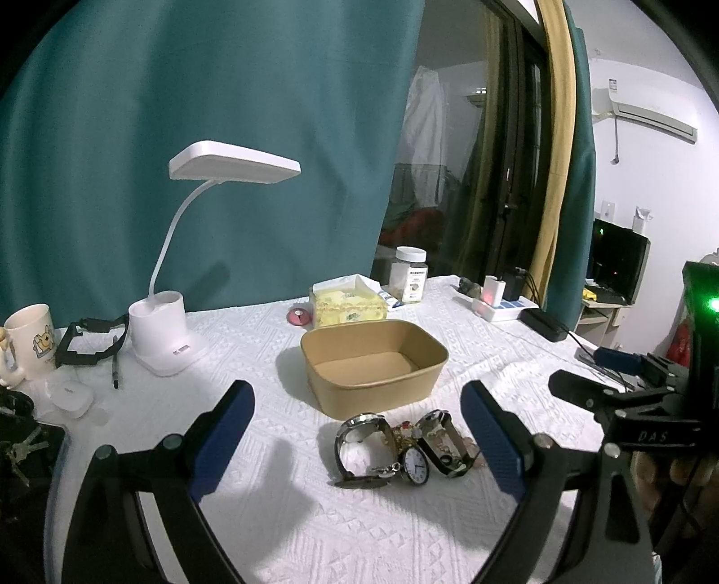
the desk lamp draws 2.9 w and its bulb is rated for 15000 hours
Q: The brown paper tray at (375, 364) or the white textured tablecloth at (315, 530), which one's closer?
A: Should be the white textured tablecloth.
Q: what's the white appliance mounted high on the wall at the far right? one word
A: ac
Q: The length of the white-capped jar at (409, 274) is what? Use millimeters.
A: I'd put the white-capped jar at (409, 274) at 121 millimeters.
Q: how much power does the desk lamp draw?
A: 2.9 w
Q: If I'm looking through this camera, how far away is the yellow tissue pack at (348, 303)? Use millimeters.
A: I'd estimate 437 millimeters.
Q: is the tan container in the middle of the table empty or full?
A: it looks empty.
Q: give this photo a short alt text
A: robot gripper over a cluttered table
